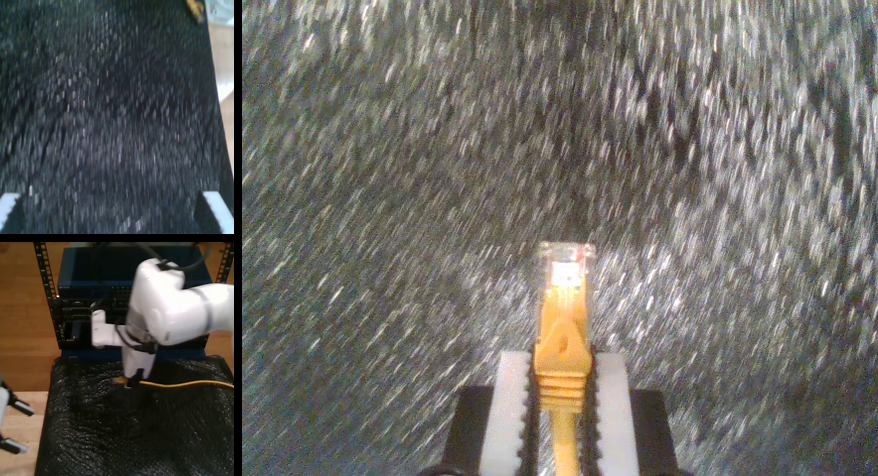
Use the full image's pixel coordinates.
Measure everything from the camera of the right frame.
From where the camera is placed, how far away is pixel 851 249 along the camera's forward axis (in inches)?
10.55

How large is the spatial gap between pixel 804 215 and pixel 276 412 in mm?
252

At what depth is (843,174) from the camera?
10.28 inches

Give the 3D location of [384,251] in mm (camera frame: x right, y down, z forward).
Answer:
(-80, 7, 264)

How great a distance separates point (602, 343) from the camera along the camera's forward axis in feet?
0.90

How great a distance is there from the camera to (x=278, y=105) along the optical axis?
251mm

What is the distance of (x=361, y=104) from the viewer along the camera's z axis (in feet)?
0.83

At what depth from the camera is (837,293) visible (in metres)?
0.27

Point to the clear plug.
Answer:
(565, 265)

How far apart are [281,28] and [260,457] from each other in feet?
0.63

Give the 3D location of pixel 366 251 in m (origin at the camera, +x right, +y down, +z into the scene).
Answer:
(-0.087, 0.007, 0.264)

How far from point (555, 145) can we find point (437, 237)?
0.213ft

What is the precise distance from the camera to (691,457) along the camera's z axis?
28.8cm

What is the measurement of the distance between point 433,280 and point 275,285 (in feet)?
0.22

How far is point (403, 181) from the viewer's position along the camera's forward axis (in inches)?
10.19
